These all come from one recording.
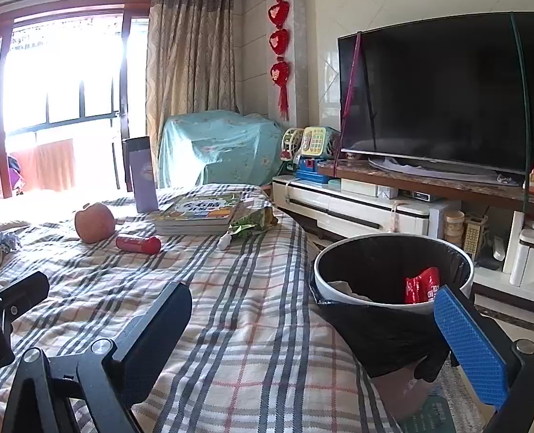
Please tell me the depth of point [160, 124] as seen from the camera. Approximately 2.42 meters
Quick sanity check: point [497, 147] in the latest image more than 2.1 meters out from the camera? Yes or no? No
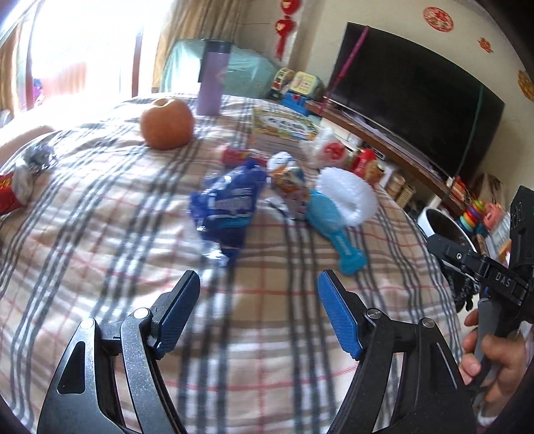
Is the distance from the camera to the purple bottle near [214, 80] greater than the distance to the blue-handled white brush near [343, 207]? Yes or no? Yes
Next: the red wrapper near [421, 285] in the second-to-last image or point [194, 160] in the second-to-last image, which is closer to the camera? The red wrapper near [421, 285] in the second-to-last image
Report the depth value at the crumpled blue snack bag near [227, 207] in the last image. Approximately 0.16 meters
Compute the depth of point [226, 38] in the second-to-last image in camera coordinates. Approximately 2.54 meters
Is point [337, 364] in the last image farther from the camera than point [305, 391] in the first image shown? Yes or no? No
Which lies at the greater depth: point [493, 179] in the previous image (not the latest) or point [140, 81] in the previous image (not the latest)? Point [140, 81] in the previous image (not the latest)
